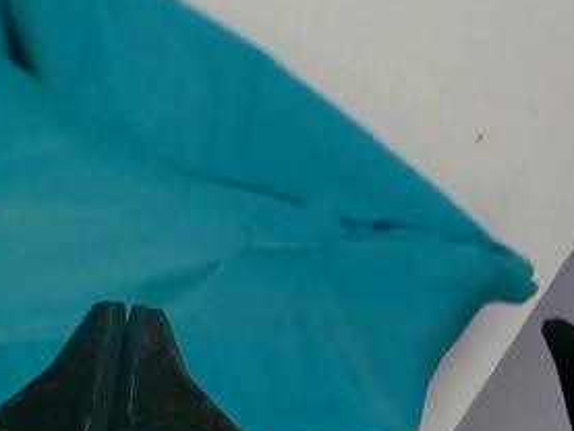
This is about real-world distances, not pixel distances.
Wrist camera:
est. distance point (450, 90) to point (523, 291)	0.267 m
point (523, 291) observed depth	0.666 m
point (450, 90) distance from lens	0.451 m
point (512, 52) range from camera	0.489 m
